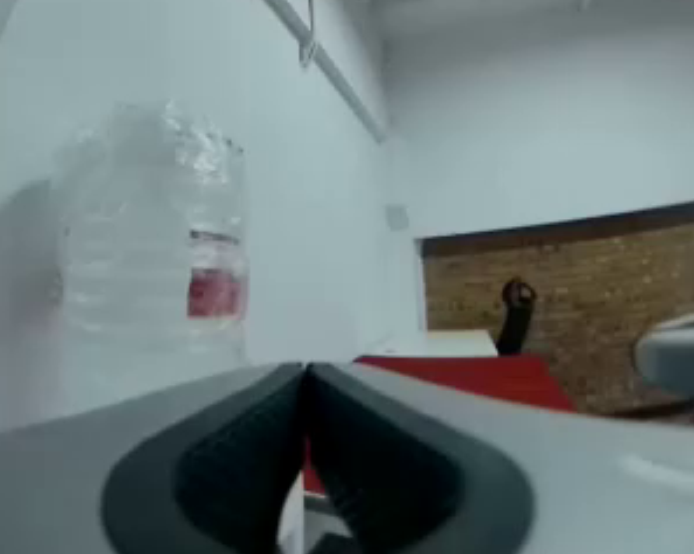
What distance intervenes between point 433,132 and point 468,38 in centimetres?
76.2

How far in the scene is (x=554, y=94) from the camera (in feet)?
6.434

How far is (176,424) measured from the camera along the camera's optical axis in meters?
0.073

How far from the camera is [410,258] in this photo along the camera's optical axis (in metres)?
2.295

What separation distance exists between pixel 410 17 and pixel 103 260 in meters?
2.530

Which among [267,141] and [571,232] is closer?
[267,141]

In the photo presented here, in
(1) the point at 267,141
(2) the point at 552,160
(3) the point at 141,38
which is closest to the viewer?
(3) the point at 141,38

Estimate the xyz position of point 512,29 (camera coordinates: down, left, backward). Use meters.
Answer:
(-1.643, -1.235, -1.993)

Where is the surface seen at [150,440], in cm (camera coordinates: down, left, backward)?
(3.6, 3.9, -6.6)

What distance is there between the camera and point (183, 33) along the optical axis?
61.0 cm

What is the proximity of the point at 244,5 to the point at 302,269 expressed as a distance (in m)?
0.871

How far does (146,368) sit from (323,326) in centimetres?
98.6

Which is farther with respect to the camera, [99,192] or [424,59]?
[424,59]

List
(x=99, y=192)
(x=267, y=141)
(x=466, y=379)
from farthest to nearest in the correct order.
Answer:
(x=466, y=379), (x=267, y=141), (x=99, y=192)

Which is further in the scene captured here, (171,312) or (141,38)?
(141,38)

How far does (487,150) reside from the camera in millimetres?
2124

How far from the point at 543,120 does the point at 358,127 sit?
1.229 metres

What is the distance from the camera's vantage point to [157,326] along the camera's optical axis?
13.55 inches

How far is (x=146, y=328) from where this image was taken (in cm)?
33.8

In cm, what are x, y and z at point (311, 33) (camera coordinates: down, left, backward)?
(-93.0, 11.3, -113.9)

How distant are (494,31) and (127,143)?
265.4 cm

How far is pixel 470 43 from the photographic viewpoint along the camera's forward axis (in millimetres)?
2086

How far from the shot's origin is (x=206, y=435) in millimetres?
71
